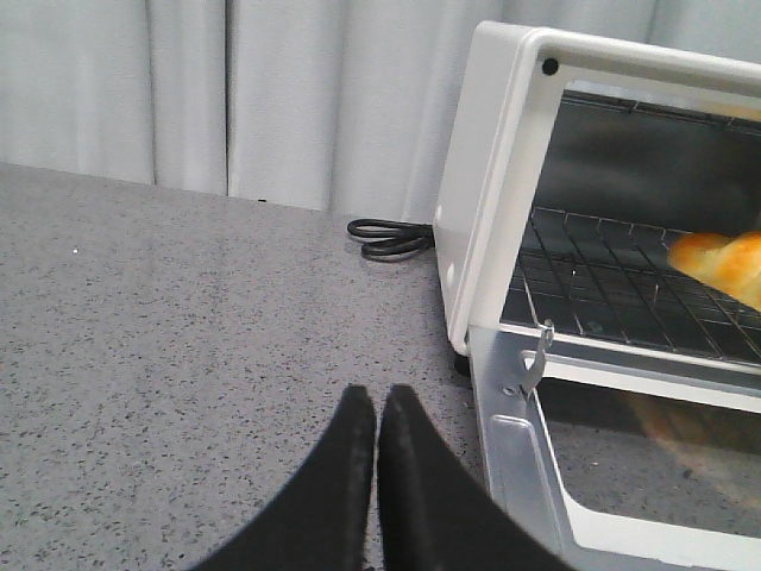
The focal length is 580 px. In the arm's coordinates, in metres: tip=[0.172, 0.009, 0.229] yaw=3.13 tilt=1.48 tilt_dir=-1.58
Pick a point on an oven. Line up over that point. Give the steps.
Oven: pixel (482, 213)
Where the gripper would land: below the image
Offset right in the image ≈ 0.058 m
Offset up in the image ≈ 0.204 m
Image right, in the arm's axes = (cos(yaw), sin(yaw)) = (cos(3.13), sin(3.13)) = (-1.000, 0.012)
Image up, in the arm's axes = (-sin(yaw), cos(yaw)) = (-0.012, -1.000)
Move = offset right * image right + offset up * image up = 0.058 * (-1.000, 0.012) + 0.204 * (-0.012, -1.000) = (-0.060, -0.203) m
Goal = tip + move = (0.172, 0.009) + (-0.060, -0.203) = (0.112, -0.194) m
Distance to move = sqrt((-0.060)^2 + (-0.203)^2) = 0.212 m
Lined up before moving (within 0.02 m)? 0.212 >= 0.02, so no
